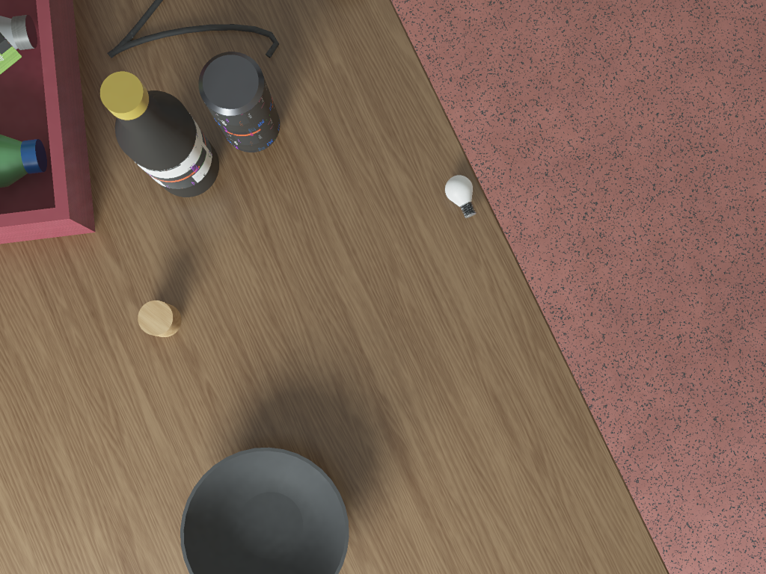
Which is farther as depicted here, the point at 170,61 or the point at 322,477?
the point at 170,61

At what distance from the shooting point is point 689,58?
1.581 meters

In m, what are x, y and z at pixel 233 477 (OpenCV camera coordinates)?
(-0.133, 0.170, 0.855)

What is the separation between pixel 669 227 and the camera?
5.097 ft

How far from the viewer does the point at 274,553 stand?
863mm

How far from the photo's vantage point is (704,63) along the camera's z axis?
5.184 ft

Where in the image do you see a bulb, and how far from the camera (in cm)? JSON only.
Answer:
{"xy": [461, 193], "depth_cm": 87.5}

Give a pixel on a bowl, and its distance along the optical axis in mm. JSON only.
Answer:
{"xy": [265, 517], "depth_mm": 866}

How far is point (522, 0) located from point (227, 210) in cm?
88.4

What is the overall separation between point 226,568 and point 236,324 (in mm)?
217

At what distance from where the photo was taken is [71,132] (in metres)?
0.857

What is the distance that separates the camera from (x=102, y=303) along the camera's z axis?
2.914 ft

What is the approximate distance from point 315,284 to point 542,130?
2.598 ft

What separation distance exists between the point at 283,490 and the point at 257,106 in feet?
1.120

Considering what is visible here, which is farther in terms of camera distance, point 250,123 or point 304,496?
point 304,496

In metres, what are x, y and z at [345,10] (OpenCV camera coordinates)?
(-0.036, -0.263, 0.916)

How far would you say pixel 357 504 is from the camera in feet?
2.859

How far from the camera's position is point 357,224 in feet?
2.940
